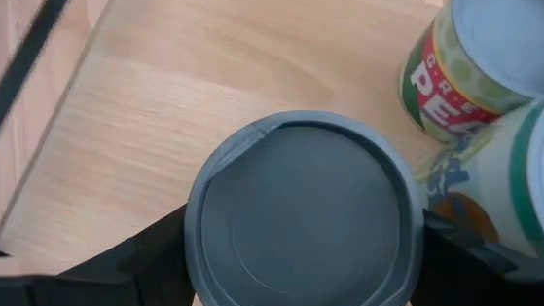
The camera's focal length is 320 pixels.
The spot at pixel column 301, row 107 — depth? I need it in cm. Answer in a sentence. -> In this image, the depth of the spot at pixel column 301, row 107 is roughly 16.8 centimeters.
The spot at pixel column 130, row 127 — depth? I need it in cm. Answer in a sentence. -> In this image, the depth of the spot at pixel column 130, row 127 is roughly 16.7 centimeters.
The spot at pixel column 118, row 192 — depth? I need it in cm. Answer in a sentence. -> In this image, the depth of the spot at pixel column 118, row 192 is roughly 15.9 centimeters.
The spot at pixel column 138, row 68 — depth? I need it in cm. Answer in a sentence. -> In this image, the depth of the spot at pixel column 138, row 68 is roughly 17.6 centimeters.
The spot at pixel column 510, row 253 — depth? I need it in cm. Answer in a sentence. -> In this image, the depth of the spot at pixel column 510, row 253 is roughly 6.7 centimeters.
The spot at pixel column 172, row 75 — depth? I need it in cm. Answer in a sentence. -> In this image, the depth of the spot at pixel column 172, row 75 is roughly 17.4 centimeters.
